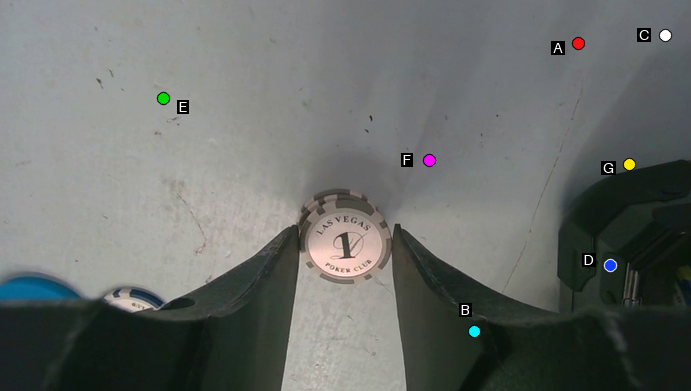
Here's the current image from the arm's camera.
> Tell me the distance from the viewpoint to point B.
~5.5 cm
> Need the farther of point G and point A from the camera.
Point G
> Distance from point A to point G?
~6.2 cm
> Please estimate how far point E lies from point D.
~18.0 cm
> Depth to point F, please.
~15.2 cm
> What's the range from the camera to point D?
~12.4 cm
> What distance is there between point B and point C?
~15.1 cm
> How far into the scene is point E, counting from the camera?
~13.9 cm
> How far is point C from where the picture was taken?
~13.2 cm
